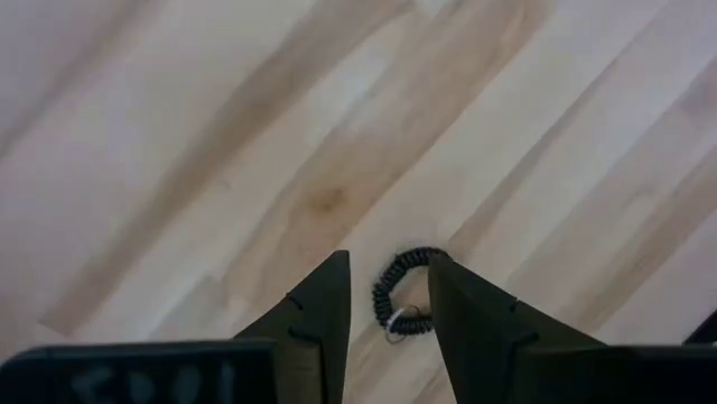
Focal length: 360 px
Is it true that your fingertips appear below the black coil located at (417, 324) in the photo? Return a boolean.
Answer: false
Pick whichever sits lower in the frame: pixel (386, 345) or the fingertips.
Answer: pixel (386, 345)
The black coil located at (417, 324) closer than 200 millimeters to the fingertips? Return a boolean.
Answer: true
